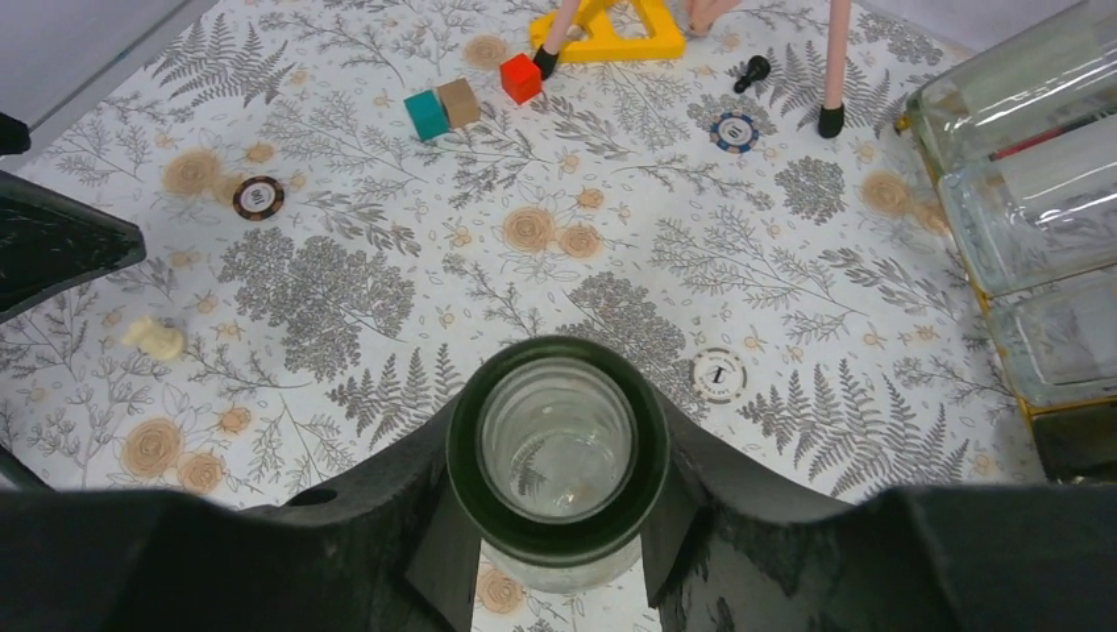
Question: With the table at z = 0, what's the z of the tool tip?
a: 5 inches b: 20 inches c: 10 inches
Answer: c

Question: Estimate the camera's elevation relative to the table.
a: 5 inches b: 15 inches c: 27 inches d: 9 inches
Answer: b

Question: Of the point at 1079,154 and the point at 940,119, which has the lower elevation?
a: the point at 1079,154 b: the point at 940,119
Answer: b

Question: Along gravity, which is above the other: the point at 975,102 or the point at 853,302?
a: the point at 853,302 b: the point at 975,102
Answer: b

